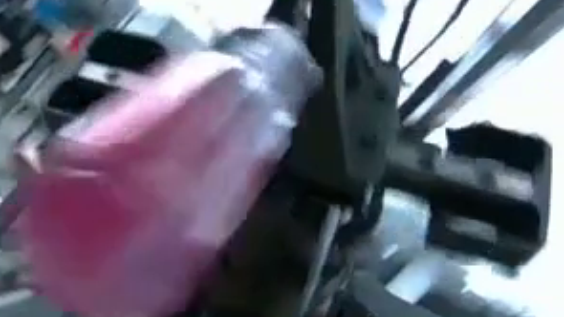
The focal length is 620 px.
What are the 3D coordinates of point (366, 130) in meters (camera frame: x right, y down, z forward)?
(0.027, -0.009, 0.216)

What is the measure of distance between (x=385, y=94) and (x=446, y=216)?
48 millimetres

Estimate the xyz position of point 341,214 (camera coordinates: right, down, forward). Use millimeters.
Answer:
(20, 21, 231)

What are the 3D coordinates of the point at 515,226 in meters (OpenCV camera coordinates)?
(0.079, 0.024, 0.233)

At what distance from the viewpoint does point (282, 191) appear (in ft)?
0.763

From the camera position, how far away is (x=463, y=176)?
0.766ft

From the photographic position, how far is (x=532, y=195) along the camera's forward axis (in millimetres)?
235

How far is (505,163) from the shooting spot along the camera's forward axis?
0.839ft

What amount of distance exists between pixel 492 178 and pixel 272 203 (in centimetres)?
7.7

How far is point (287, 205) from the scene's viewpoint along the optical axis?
0.234 m

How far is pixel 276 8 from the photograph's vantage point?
189 millimetres

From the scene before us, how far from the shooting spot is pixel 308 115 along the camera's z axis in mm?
203

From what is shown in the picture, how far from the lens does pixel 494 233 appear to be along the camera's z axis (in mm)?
225

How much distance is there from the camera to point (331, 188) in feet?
0.714

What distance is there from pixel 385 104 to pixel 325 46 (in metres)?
0.045
